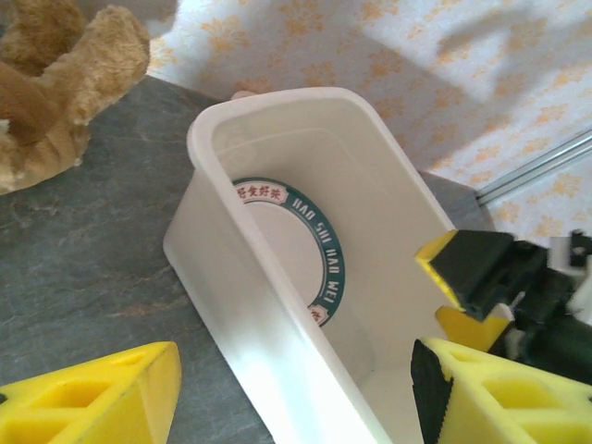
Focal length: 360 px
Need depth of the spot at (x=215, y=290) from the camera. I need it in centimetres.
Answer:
About 31.9cm
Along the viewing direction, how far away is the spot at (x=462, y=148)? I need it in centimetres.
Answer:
About 71.3cm
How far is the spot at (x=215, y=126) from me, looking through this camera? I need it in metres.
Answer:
About 0.260m
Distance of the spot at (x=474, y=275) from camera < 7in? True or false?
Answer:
False
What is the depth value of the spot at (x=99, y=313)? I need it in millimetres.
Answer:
About 328mm
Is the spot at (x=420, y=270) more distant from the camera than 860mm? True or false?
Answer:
False
